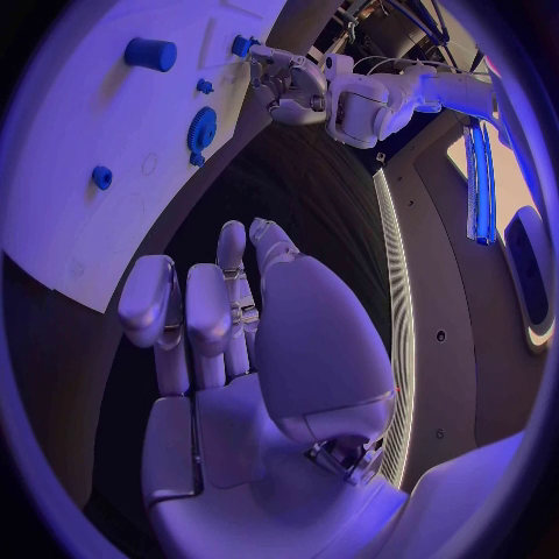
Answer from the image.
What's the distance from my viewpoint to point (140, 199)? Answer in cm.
14.1cm
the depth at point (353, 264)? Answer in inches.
46.4in
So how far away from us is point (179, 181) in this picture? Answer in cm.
21.4cm
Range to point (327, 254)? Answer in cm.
100.3cm
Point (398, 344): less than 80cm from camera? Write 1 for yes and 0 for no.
0
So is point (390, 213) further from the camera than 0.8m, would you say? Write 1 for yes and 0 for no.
1
